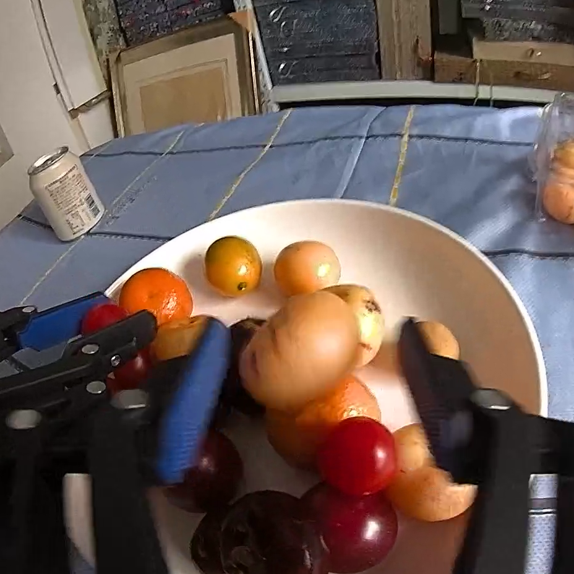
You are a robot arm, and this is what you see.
1. A robot ignoring depth compares the image sizes of the red tomato near [354, 459] and the small orange fruit near [234, 266]. Would it overestimate or underestimate the true size of the red tomato near [354, 459] relative to the small orange fruit near [234, 266]?
Overestimate
2. A speaker who always confuses left and right asks for 'the right one' of the small orange fruit near [234, 266] and the red tomato near [354, 459] in this picture. Which do they actually want, the red tomato near [354, 459] or the small orange fruit near [234, 266]?
The small orange fruit
3. Moving at the same steady speed straight from the camera, which could the gripper reach last, the small orange fruit near [234, 266] or the red tomato near [354, 459]?
The small orange fruit
4. If detections are sorted by top-left-origin y in ascending order, which comes first, the small orange fruit near [234, 266] or the red tomato near [354, 459]?
The small orange fruit
5. Setting something down next to the small orange fruit near [234, 266] but not between the small orange fruit near [234, 266] and the red tomato near [354, 459], which side of the small orange fruit near [234, 266] should it go, left or right?
Left
